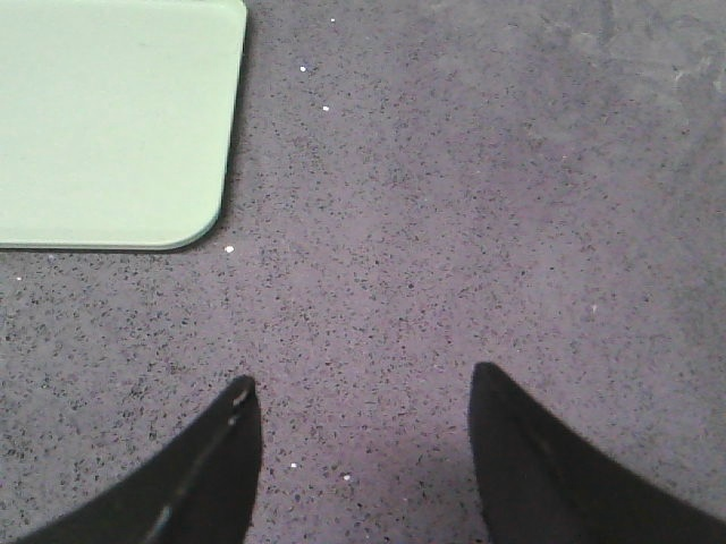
How far is the green tray at (119, 87) from the fingertips, broken down into sideways, up-down and forward-back (inches)? Count right and down and forward as positive.
=> -7.4, -1.7, +13.6
